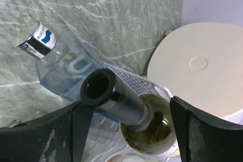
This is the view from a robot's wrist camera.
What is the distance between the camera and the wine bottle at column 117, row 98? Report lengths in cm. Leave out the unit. 9.7
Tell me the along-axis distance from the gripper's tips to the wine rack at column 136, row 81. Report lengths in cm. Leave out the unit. 5.6
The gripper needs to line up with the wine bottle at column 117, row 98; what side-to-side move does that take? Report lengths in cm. left: 0.7
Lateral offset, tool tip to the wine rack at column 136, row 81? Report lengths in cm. right: 0.3
